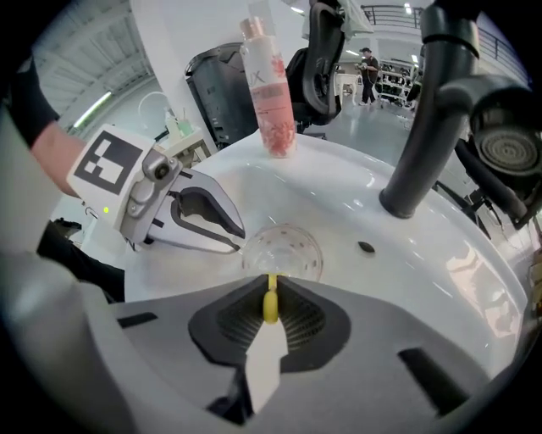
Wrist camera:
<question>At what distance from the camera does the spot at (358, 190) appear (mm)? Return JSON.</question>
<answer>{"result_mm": 139}</answer>
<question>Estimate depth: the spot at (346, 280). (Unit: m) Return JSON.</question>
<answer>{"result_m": 0.151}</answer>
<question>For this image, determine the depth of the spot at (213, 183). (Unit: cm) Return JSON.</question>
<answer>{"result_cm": 15.4}</answer>
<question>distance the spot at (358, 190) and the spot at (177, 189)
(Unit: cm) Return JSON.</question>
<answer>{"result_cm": 21.7}</answer>
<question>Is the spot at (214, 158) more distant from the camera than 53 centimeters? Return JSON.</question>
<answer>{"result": false}</answer>
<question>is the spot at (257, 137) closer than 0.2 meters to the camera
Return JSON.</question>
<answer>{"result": false}</answer>
